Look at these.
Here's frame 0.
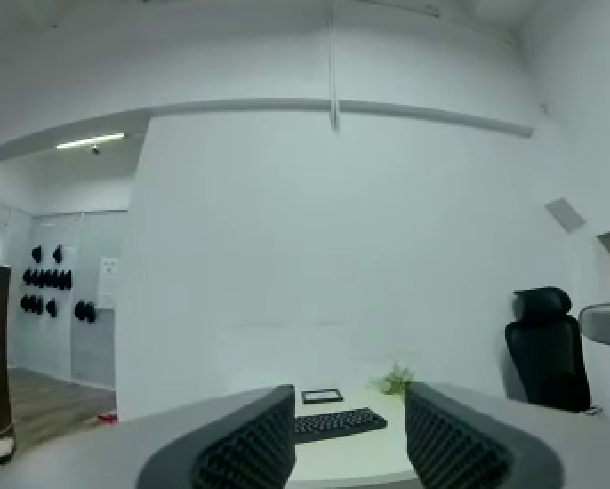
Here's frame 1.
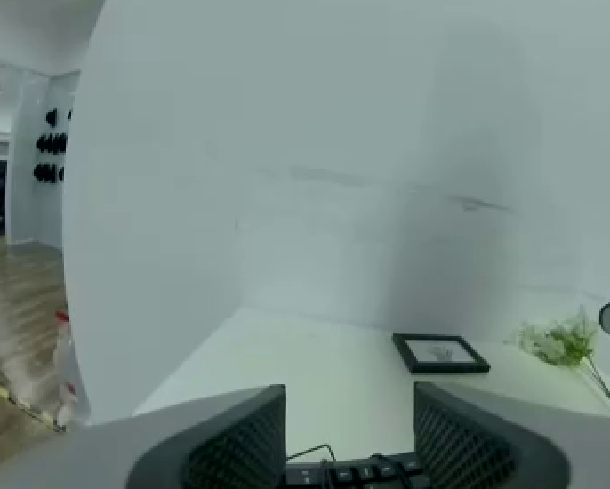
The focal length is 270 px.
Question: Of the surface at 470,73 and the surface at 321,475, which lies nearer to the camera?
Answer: The surface at 321,475.

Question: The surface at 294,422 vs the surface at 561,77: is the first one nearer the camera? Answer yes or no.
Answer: Yes.

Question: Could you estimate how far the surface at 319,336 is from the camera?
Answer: 461 millimetres.

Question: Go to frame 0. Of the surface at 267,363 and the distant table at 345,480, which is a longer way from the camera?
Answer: The surface at 267,363.

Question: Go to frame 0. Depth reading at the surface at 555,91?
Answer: 1171 millimetres.

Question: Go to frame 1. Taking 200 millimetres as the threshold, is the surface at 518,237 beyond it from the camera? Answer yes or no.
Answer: Yes.

